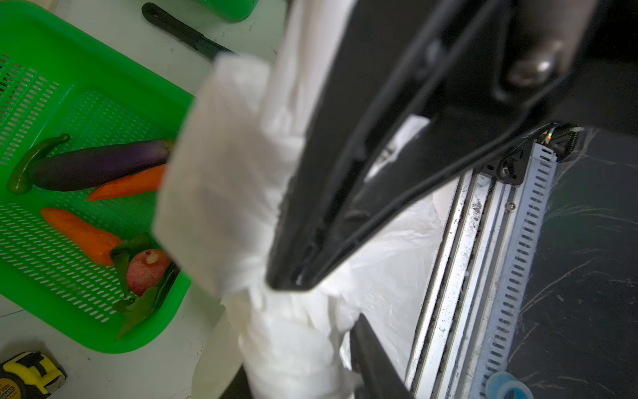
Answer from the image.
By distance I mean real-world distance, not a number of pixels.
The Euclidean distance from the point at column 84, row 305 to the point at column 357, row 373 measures 12.9 in.
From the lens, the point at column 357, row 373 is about 2.9 in away.
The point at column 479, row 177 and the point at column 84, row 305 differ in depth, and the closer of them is the point at column 84, row 305.
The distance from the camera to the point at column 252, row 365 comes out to 2.3 in.
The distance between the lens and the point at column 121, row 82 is 11.5 in.
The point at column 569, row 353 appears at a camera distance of 12.3 in.
